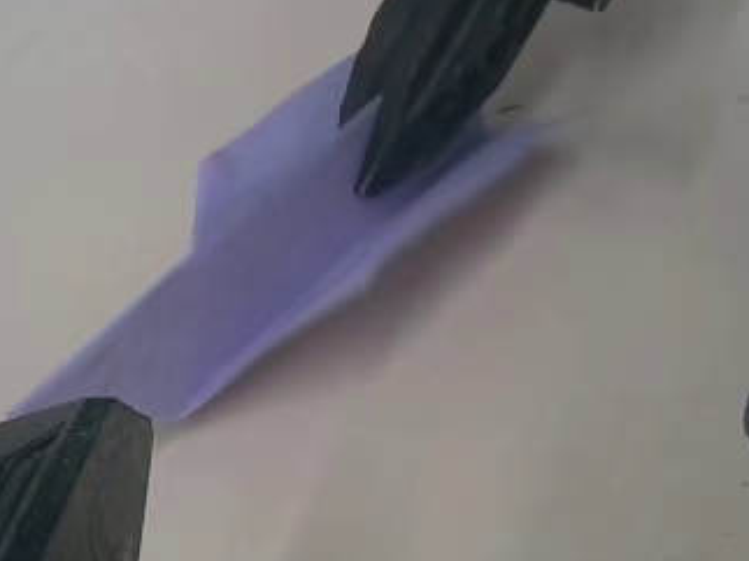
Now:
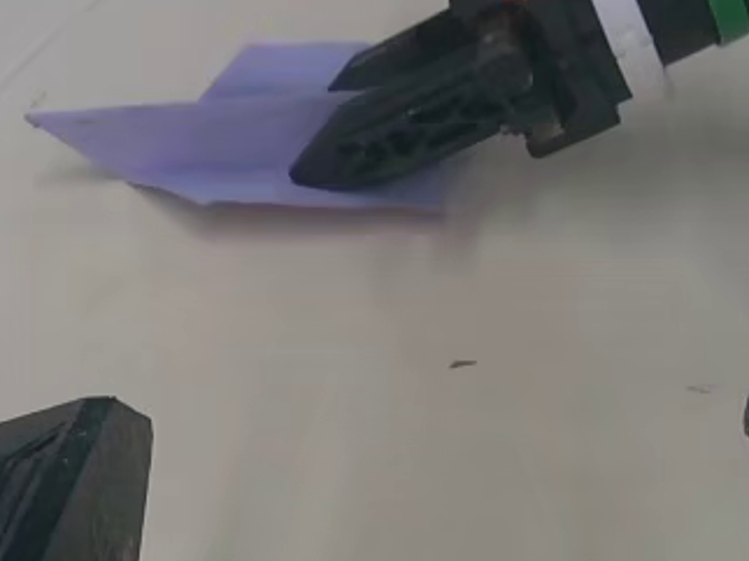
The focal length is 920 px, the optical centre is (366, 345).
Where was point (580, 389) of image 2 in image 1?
[633, 104]
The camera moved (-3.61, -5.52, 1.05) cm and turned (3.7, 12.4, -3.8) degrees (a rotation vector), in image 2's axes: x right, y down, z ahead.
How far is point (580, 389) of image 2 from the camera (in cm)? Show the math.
Same point in image 1: (633, 104)
Lens distortion: small
Without the rotation = (633, 104) rotated by (-3.7, -12.4, 3.8) degrees = (437, 185)
Shift in y = 185 - 389 = -204 px
Pixels from centre = 185 - 345 = -160 px
Depth = (focal length * move down - pixels from centre * move ahead) / shift = (920 * (-5.52) - (-160) * 1.05) / (-204) = (-5078.4 - (-168)) / (-204) = -4910.4 / (-204) = 24.1 cm
